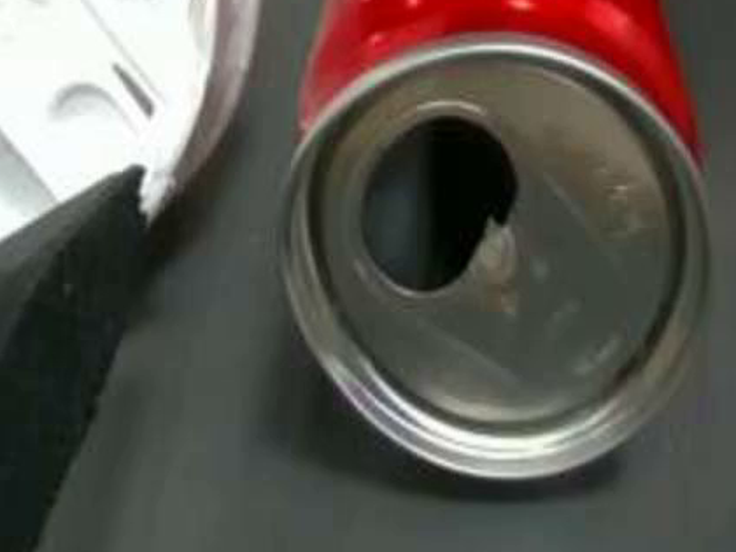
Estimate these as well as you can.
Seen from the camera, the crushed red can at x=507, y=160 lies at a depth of 10.2cm.
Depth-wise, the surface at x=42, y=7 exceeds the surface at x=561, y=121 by 4.3cm.
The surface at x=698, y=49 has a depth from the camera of 17.7cm.
